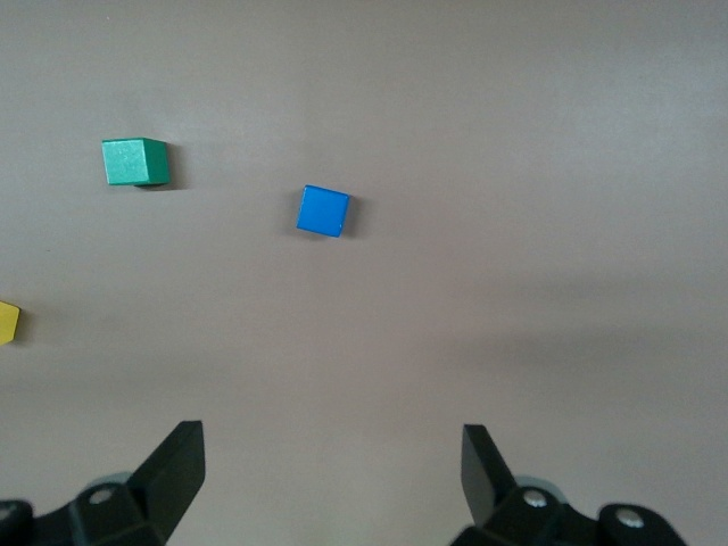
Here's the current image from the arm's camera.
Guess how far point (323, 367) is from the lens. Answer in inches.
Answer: Approximately 23 inches.
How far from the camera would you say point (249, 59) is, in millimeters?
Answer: Depth: 507 millimeters.
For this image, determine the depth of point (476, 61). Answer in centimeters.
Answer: Somewhere near 50 centimeters.
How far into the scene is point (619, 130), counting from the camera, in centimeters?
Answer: It's roughly 51 centimeters from the lens.
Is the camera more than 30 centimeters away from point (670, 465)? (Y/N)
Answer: Y
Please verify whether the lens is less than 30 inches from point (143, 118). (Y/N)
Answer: Y
